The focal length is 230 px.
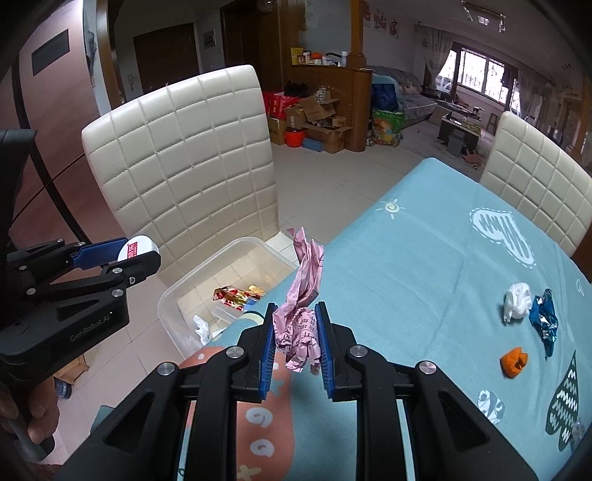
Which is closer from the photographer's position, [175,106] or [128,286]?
[128,286]

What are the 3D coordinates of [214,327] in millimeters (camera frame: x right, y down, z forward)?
(-187, 175, 479)

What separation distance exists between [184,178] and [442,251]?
0.478 m

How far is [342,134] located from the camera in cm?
198.4

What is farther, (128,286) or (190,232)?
(190,232)

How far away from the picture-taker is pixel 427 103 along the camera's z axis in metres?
2.900

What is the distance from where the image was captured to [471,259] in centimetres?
24.7

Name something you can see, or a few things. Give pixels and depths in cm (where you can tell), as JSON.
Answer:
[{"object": "crumpled pink wrapper", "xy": [305, 281], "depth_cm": 11.6}, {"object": "blue tablecloth", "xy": [426, 266], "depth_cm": 24.4}, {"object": "white crumpled tissue", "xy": [517, 300]}, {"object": "orange scrap", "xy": [514, 362]}, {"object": "blue foil wrapper", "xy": [544, 315]}, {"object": "lid", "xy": [138, 248], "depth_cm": 15.4}]

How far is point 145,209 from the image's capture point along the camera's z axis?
37.8 cm

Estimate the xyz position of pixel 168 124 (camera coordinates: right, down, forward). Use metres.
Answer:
(-0.242, -0.241, 0.334)

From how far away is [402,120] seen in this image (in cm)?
202.7

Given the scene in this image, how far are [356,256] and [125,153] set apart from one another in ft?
1.388

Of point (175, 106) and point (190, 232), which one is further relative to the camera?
point (190, 232)

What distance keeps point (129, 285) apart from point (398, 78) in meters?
4.884

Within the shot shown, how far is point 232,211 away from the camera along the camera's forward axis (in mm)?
545

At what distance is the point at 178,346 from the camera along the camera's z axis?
1.054 feet

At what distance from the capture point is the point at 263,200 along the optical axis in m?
0.589

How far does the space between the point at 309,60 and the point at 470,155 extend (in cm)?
226.4
